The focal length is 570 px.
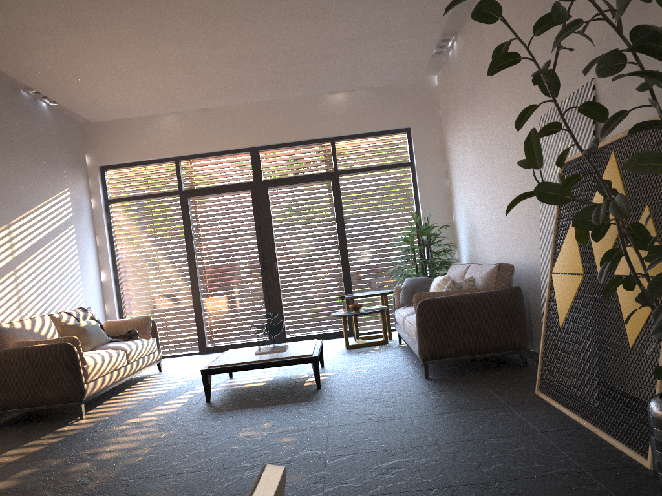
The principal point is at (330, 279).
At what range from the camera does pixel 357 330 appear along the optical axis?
7.64m

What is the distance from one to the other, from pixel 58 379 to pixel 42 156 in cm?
337

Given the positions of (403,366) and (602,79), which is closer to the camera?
(602,79)

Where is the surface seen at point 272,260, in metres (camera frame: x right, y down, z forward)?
(-0.85, -0.28, 8.35)

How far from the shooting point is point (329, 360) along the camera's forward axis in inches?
255

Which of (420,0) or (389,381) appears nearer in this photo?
(389,381)

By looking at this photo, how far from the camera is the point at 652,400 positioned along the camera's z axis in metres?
2.29

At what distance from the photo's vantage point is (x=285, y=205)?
8.40m

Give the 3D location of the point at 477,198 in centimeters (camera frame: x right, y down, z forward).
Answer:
(171, -94, 668)

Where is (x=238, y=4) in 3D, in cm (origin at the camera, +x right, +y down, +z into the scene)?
(-80, -239, 498)

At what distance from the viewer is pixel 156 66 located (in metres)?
6.17

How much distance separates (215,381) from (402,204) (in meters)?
3.91

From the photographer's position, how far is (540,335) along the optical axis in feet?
16.6

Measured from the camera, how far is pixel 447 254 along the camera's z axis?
8.21m

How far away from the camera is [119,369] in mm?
5873

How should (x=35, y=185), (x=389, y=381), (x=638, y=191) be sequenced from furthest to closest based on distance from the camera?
(x=35, y=185), (x=389, y=381), (x=638, y=191)

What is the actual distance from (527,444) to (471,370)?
2.02 meters

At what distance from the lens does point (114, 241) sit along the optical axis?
27.6 ft

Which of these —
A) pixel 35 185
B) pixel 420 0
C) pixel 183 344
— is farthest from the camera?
pixel 183 344

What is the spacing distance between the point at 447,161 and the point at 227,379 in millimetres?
4390

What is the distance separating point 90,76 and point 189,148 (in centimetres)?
212

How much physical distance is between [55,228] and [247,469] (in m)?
5.21

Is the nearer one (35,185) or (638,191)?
(638,191)
